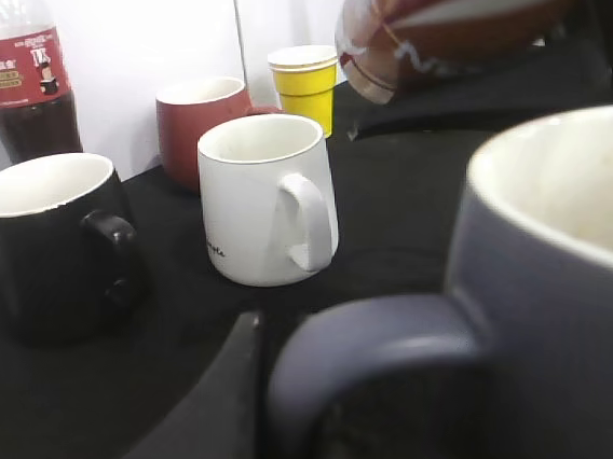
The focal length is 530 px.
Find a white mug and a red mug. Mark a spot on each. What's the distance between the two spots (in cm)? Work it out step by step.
White mug: pixel (264, 196), depth ≈ 30.8 cm
Red mug: pixel (202, 122), depth ≈ 43.9 cm
Offset in the image plane ≈ 8.3 cm
Depth offset = 43.9 − 30.8 = 13.1 cm
Distance = √(offset in the image plane² + depth offset²) = √(8.3² + 13.1²) = 15.5 cm
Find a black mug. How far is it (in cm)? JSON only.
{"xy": [50, 239], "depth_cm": 28.4}
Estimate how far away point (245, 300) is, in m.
0.32
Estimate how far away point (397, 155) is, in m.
0.49
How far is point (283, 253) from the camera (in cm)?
31.8
